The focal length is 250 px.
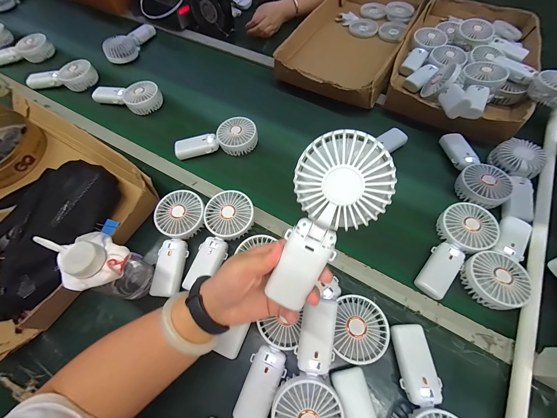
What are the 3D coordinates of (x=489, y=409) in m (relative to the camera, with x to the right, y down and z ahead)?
(0.282, 0.269, 0.338)

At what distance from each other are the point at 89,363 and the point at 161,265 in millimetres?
161

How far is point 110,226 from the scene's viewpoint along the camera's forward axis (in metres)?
0.477

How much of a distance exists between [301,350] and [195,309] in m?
0.156

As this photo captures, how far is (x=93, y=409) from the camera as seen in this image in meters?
0.258

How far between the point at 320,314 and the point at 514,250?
0.355 m

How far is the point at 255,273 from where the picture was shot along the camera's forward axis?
0.259 meters

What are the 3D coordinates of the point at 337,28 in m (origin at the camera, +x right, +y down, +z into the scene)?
(0.185, -0.565, 0.789)

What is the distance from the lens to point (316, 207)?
22.2cm

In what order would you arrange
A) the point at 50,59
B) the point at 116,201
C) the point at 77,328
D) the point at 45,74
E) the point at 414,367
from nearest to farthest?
1. the point at 414,367
2. the point at 77,328
3. the point at 116,201
4. the point at 45,74
5. the point at 50,59

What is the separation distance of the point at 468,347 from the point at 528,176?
14.21 inches

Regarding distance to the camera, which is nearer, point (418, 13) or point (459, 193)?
point (459, 193)

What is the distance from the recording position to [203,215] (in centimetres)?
44.6

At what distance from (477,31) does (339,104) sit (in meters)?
0.417

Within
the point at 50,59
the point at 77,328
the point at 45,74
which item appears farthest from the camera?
the point at 50,59

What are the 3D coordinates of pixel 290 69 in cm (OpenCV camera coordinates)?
(2.9, -34.7, 63.0)

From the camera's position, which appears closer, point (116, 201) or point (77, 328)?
point (77, 328)

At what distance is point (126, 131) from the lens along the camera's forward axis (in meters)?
0.694

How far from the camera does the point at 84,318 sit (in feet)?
1.344

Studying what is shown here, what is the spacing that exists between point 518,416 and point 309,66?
0.862 metres

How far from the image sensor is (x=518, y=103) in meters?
0.592

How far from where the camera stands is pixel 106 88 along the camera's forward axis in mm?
651

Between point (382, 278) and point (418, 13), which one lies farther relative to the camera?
point (418, 13)
